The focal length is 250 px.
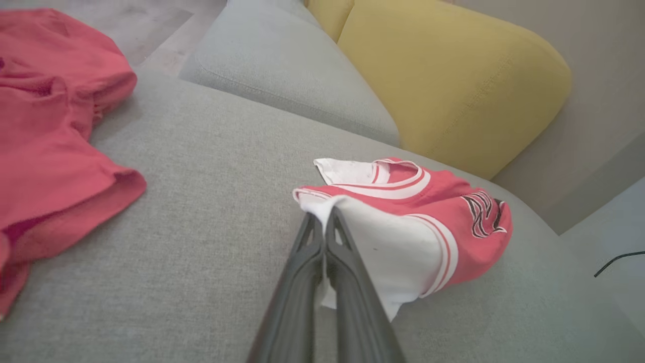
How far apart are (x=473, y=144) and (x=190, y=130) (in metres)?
0.667

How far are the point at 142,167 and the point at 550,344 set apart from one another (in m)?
0.436

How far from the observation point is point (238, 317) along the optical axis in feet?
0.490

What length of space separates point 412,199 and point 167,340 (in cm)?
21.1

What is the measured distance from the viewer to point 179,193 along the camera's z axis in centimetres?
19.0

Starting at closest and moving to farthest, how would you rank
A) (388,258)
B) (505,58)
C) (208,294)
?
1. (388,258)
2. (208,294)
3. (505,58)

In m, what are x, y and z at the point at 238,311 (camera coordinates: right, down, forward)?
(-0.052, 0.074, 0.151)

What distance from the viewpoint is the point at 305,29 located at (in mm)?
1085

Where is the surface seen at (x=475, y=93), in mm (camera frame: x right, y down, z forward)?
(361, -234, 571)

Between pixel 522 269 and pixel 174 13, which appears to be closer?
pixel 522 269

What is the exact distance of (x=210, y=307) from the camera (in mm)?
147

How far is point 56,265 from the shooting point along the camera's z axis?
12.8 cm

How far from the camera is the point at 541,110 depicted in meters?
0.604

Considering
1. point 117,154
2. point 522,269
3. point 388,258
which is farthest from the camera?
point 522,269

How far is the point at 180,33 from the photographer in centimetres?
143.7

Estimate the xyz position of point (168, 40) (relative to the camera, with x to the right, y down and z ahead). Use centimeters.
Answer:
(-84.0, -83.3, 130.4)

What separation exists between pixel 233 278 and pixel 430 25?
0.898m

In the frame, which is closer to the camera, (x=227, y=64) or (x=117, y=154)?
(x=117, y=154)

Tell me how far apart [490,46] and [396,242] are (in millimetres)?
667

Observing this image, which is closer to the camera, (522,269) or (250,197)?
(250,197)

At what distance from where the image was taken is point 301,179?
0.262 metres

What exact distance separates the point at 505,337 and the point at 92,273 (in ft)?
1.099

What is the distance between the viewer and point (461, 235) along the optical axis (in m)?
0.169
